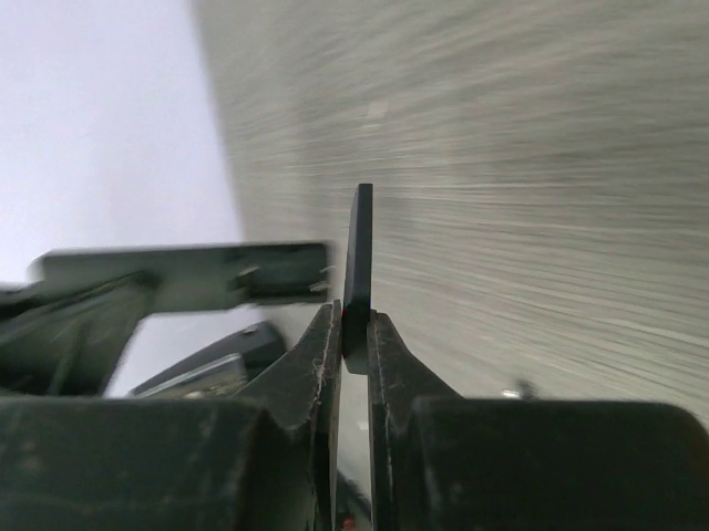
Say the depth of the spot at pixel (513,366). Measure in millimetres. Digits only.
236

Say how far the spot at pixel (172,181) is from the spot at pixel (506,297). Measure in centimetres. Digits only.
61.0

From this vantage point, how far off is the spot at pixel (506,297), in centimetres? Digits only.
22.7

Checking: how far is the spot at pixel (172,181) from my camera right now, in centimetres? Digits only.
71.3

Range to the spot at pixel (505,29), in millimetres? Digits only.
186

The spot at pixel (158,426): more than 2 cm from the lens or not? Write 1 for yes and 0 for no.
1

